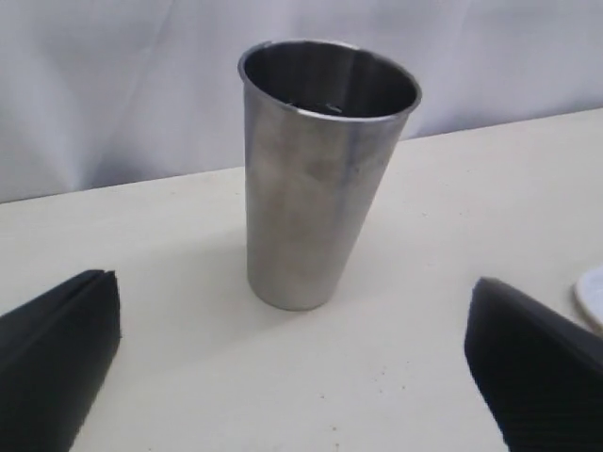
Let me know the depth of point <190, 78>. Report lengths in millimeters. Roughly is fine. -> 348
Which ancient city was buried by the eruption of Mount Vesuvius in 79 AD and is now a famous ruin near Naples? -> The city was Pompeii.
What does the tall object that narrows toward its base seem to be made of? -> Shiny metal, likely stainless steel
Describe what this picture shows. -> An empty-looking silver metal cup stands on a pale surface in front of a whitish backdrop, with two dark gripper fingers at the lower corners and part of a white rounded object at the right edge.
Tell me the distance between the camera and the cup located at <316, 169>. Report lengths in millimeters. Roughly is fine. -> 215
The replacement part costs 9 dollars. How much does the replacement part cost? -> 9 dollars
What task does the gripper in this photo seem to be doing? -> It seems to be reaching toward a metal cup, perhaps to pick it up.
